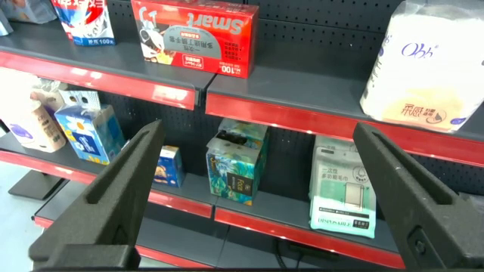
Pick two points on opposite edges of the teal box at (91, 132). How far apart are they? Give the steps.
Real size ≈ 14.3 cm
Opposite edges: (70, 141), (117, 123)
Size in the image = √((117 - 70)² + (141 - 123)²) = 50 px
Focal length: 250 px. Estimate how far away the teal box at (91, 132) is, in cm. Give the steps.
Depth = focal length · real size / size in the image = 250 · 14.3 / 50 = 71.5 cm
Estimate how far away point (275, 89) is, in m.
0.467
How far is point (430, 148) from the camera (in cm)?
40.7
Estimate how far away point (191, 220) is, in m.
0.993
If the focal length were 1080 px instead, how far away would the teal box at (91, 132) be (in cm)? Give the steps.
Depth = focal length · real size / size in the image = 1080 · 14.3 / 50 = 308.9 cm
